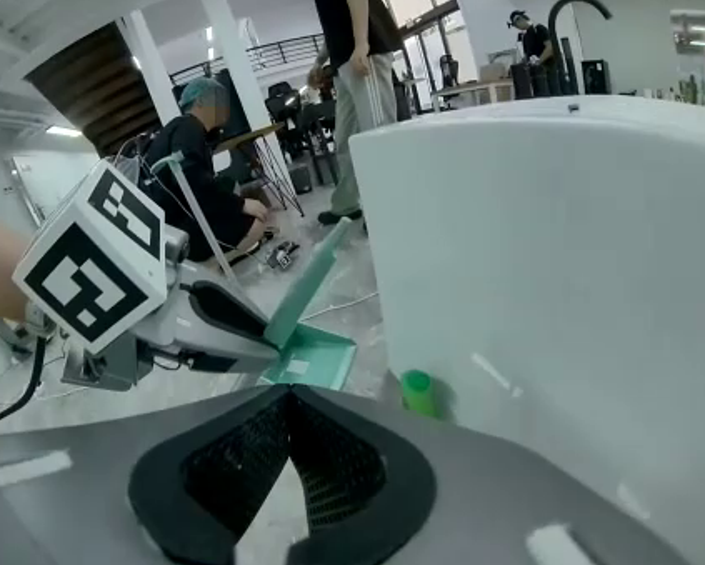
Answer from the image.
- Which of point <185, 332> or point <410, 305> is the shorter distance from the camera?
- Point <185, 332>
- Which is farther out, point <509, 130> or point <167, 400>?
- Point <167, 400>
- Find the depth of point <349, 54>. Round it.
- Approx. 0.90 m
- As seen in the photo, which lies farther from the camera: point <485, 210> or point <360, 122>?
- Point <360, 122>
